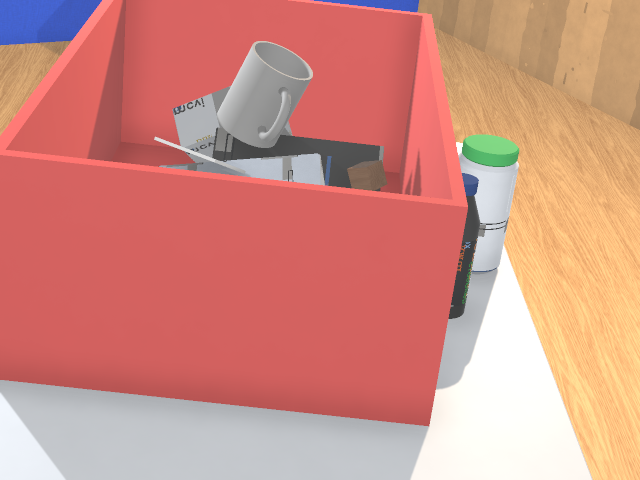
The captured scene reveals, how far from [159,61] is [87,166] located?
59.7 centimetres

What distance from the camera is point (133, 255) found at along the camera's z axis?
103.5 cm

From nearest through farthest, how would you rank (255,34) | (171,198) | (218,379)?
(171,198) < (218,379) < (255,34)

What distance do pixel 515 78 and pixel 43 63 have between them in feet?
6.149

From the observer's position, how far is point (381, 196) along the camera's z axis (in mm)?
1006

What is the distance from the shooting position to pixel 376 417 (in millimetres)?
1099

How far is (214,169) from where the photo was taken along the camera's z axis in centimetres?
128.2

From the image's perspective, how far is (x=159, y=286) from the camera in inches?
41.24

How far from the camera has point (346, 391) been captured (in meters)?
1.088

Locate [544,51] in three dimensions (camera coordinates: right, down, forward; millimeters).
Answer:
(908, -763, 4901)

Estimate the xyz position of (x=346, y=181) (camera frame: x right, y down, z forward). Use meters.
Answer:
(0.031, -0.069, 1.422)

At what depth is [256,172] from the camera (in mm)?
1275

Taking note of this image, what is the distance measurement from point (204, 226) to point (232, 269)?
4.6cm

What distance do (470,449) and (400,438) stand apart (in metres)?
0.063

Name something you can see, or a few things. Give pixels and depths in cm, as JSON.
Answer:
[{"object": "mug", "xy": [264, 94], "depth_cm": 135.0}]

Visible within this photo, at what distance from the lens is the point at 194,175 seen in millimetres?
1004

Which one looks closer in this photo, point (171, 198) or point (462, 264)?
point (171, 198)

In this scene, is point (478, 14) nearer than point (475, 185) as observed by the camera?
No
